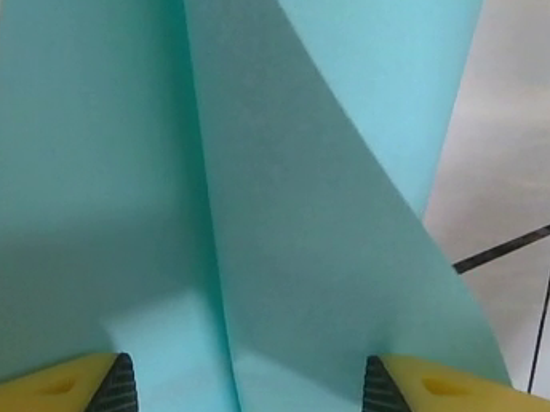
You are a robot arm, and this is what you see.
(1) Pixel (245, 356) vs pixel (510, 229): is the first one nearer the camera? Write 1 for yes and 0 for no.
Solution: 1
(2) What distance is pixel (37, 390) from the camera at in m?
Solution: 0.078 m.
(3) Let me know the depth of pixel (213, 10). (Unit: m)
Solution: 0.077 m.
(4) Estimate depth: pixel (496, 221). (Unit: m)
Solution: 0.182 m.
(5) If you stretched a string from pixel (496, 221) straight to pixel (510, 229), how long would it be in m?
Solution: 0.012 m.
(6) What's the depth to pixel (306, 131) in m?
Solution: 0.077 m.
(7) From the camera, how far is pixel (135, 200) in m?
Solution: 0.090 m.
(8) how far away is pixel (213, 10) from pixel (245, 356)
(Unit: m)
Solution: 0.055 m.
